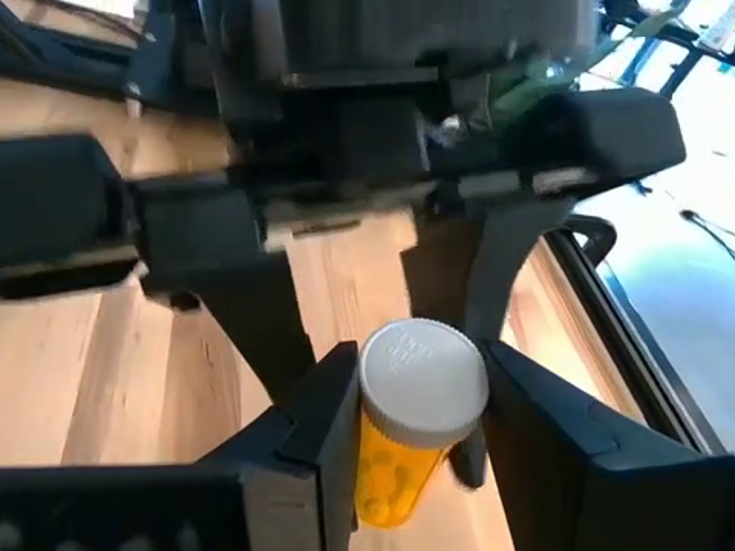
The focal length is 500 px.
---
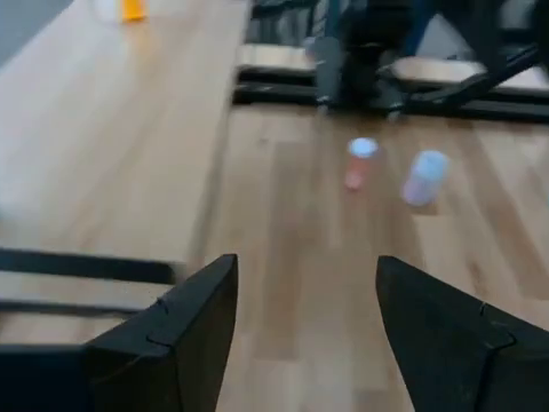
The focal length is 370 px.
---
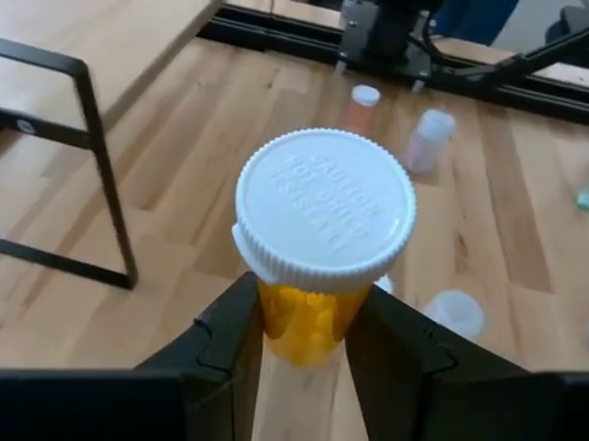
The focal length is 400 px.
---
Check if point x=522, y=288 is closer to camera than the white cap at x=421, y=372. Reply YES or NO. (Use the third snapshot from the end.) NO
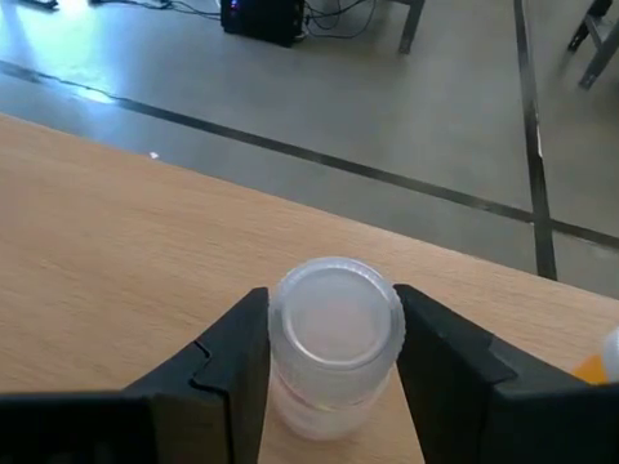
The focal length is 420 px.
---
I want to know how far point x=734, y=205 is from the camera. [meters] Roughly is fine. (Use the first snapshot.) 3.1 metres from the camera.
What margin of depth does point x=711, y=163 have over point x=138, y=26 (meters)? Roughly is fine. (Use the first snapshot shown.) About 2.9 metres further away.
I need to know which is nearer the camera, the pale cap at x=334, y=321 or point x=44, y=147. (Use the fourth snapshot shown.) That's the pale cap at x=334, y=321.
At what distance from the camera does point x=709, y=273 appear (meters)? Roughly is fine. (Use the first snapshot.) Close to 2.4 metres.
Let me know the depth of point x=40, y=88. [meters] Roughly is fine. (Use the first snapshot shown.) Around 0.4 metres.
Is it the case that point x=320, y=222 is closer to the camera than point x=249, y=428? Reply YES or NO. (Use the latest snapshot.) NO
